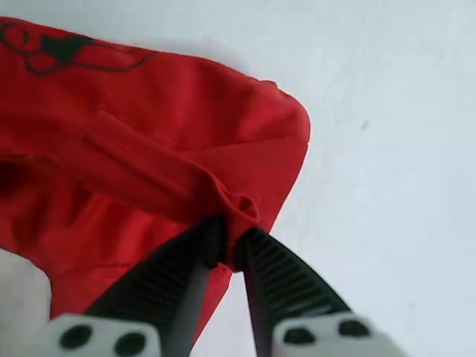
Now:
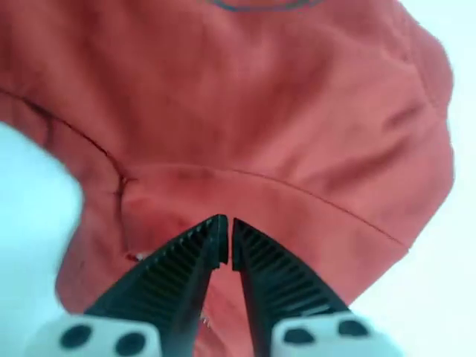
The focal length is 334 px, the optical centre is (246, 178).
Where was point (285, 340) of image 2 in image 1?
on the gripper
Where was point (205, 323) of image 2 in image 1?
hidden
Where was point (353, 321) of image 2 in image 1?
on the gripper
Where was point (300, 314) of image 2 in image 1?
on the gripper
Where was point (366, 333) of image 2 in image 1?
on the gripper
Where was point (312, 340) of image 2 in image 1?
on the gripper
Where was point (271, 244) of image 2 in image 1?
on the gripper
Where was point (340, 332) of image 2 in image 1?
on the gripper
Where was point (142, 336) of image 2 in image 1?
on the gripper
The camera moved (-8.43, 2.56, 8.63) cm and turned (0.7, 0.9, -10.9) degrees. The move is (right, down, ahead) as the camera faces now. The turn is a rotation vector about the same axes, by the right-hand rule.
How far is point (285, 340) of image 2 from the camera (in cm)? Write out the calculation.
In image 1: it moves with the camera, so can't triangulate
Depth ≈ 7.4 cm
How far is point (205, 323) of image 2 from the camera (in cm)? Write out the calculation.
In image 1: hidden, so can't triangulate
Depth ≈ 17.6 cm
